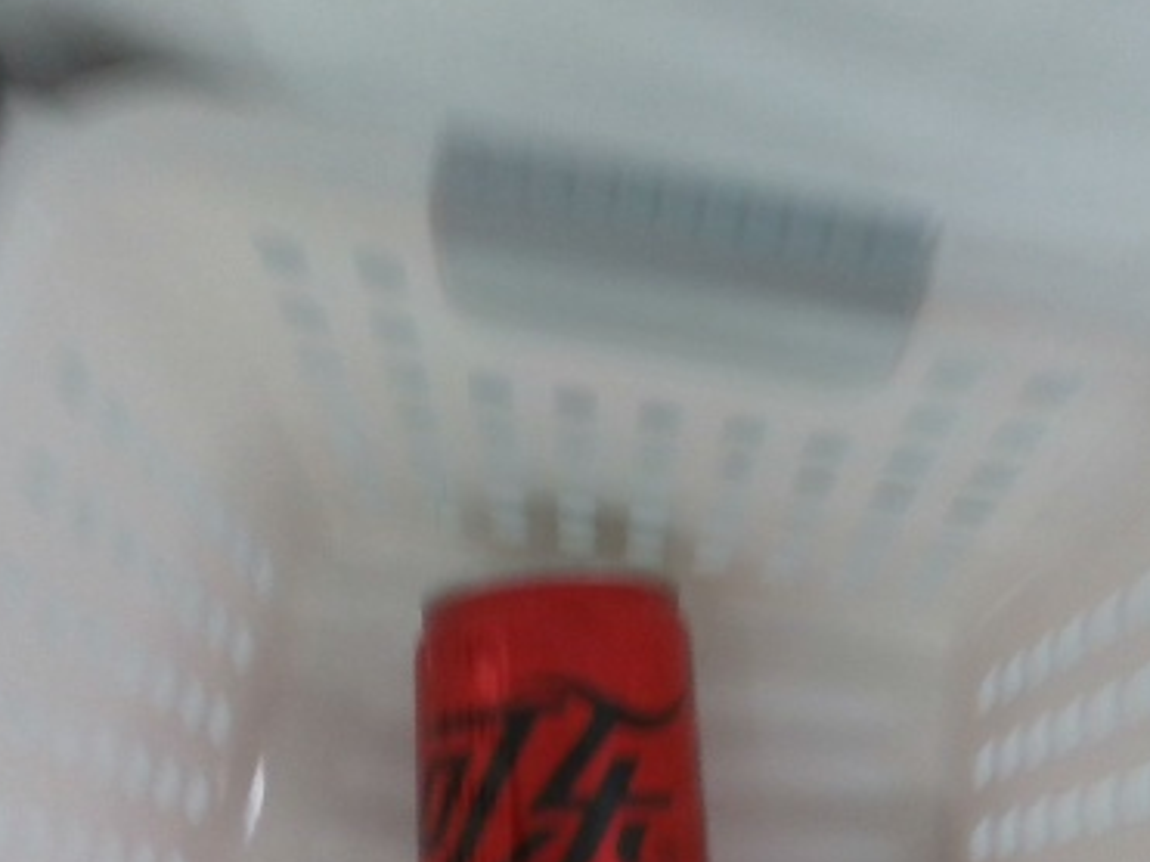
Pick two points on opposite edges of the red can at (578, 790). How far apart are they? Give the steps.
Actual size ≈ 5.4 cm
Edges: (420, 793), (702, 789)
Size in pixels = √((702 − 420)² + (793 − 789)²) = 282 px
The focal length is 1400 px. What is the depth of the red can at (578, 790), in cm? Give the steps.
Depth = focal length × actual size ÷ size in pixels = 1400 × 5.4 ÷ 282 = 26.8 cm
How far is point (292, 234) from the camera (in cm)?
23.6
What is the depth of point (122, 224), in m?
0.236
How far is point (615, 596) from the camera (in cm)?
26.9
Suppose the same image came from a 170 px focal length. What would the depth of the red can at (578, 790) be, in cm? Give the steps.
Depth = focal length × actual size ÷ size in pixels = 170 × 5.4 ÷ 282 = 3.3 cm
